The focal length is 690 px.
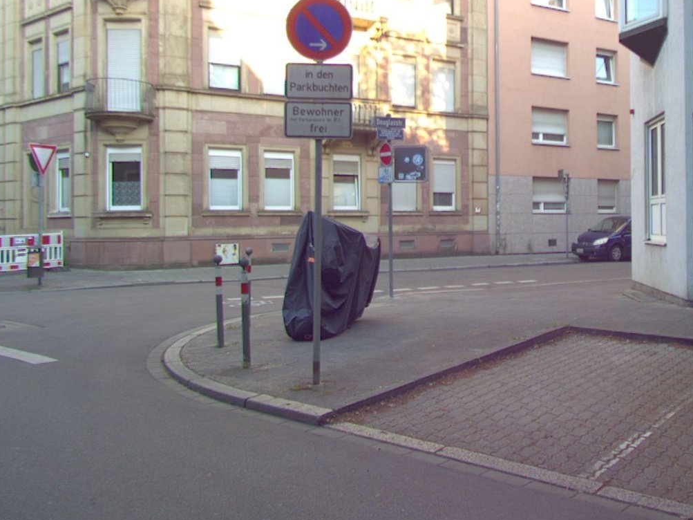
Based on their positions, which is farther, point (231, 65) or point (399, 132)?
point (231, 65)

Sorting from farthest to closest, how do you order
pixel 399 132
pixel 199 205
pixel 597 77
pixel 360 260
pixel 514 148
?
1. pixel 597 77
2. pixel 514 148
3. pixel 199 205
4. pixel 399 132
5. pixel 360 260

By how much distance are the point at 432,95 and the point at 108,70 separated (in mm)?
10560

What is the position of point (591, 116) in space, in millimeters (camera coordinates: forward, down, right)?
(27416, -5813, 10286)

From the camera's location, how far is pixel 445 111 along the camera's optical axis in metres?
24.8

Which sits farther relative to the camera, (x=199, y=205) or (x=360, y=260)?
(x=199, y=205)

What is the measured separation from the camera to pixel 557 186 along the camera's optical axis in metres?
27.0

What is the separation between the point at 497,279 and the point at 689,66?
923cm

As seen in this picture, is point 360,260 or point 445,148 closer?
point 360,260

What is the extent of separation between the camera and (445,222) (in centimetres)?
2488

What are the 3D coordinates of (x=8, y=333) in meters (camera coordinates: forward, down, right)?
(10.26, 0.92, -4.46)

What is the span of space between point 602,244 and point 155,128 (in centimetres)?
1494

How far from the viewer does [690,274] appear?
9.36 m

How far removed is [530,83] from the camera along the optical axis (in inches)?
1026

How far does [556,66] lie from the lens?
26.8m

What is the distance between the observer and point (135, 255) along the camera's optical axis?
20.8 m

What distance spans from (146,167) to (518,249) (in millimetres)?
13556

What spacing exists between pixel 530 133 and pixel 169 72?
13.4 metres

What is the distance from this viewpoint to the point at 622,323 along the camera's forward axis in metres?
8.34

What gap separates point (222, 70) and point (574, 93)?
1411 cm

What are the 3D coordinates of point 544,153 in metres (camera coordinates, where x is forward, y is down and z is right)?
(26.40, -4.06, 7.87)

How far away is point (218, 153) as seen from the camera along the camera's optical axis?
21702mm

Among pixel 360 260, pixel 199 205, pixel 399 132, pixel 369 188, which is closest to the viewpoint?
pixel 360 260
